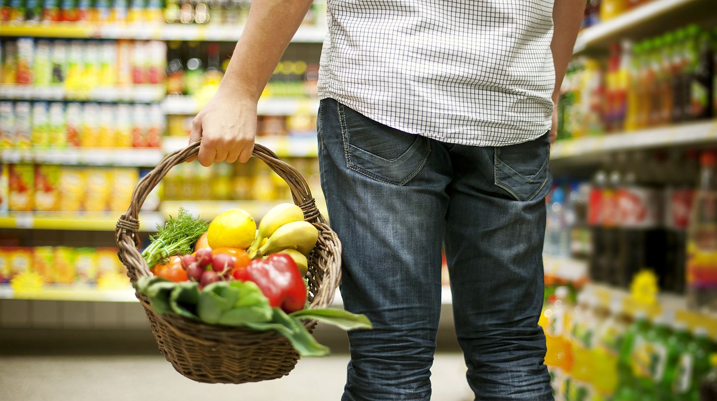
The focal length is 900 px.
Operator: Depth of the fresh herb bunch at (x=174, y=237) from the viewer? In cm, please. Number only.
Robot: 155.2
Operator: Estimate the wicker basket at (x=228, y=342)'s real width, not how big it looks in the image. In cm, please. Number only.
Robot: 33.9
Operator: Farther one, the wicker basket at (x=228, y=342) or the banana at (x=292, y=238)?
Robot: banana
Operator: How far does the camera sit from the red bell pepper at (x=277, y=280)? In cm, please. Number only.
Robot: 126.2
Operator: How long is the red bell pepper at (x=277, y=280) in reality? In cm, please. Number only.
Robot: 9.5
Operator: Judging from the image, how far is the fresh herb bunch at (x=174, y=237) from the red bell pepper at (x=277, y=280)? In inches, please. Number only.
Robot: 14.1
